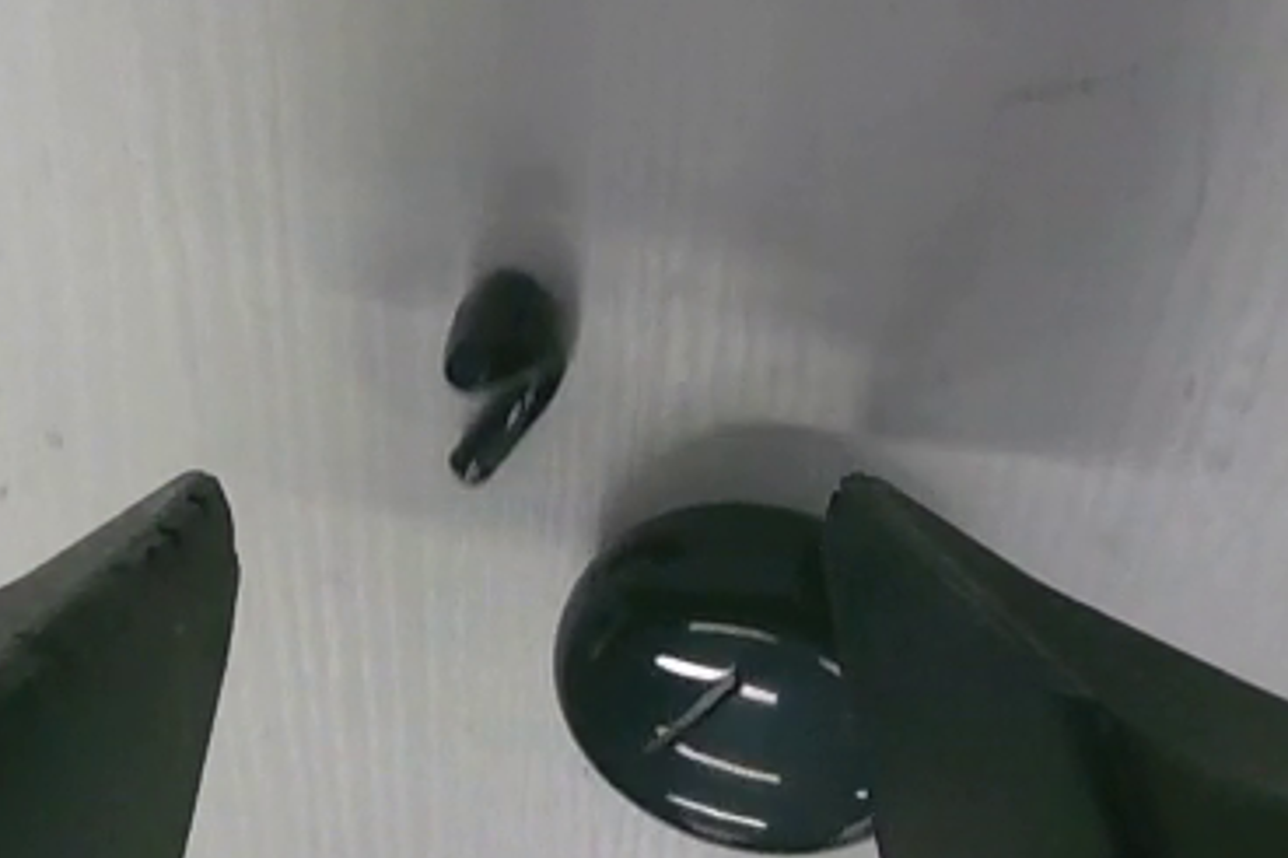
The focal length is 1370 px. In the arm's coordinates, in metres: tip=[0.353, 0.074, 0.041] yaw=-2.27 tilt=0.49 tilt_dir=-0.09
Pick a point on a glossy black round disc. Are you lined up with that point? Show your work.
Glossy black round disc: at (712, 677)
Going straight down, the gripper lands at: (587, 396)
Error right in the picture ≈ 0.021 m
Error up in the picture ≈ -0.023 m
Picture right, in the arm's axes = (cos(yaw), sin(yaw)) = (cos(-2.27), sin(-2.27)) = (-0.644, -0.765)
Picture up, in the arm's axes = (-sin(yaw), cos(yaw)) = (0.765, -0.644)
Move = error right × picture right + error up × picture up = 0.021 × (-0.644, -0.765) + (-0.023) × (0.765, -0.644) = (-0.031, -0.001) m
Goal = tip + move = (0.353, 0.074) + (-0.031, -0.001) = (0.322, 0.073) m
Distance to move = √((-0.031)² + (-0.001)²) = 0.031 m
Lined up (within 0.02 m)? 0.031 ≥ 0.02, so no
